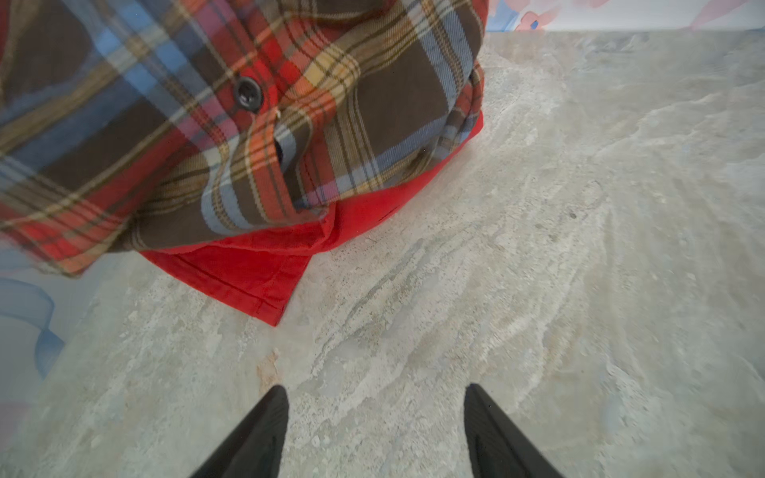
<question>Looking at the red cloth at 248,269, would the plaid shirt at 139,163 have to come closer to the camera or go farther from it to end up there?
Options: farther | closer</question>
<answer>farther</answer>
<question>Keeping the gripper fixed, which way in the image must the plaid shirt at 139,163 be moved to line up with it: left or right?
Options: right | left</question>
<answer>right</answer>
<question>gripper needs to line up with the red cloth at 248,269. which way should it move sideways, left or right?
Options: right | left</question>
<answer>left</answer>
<question>Looking at the photo, should the gripper move up or down to decrease its distance from the plaid shirt at 139,163?
Options: up | down</question>
<answer>up</answer>
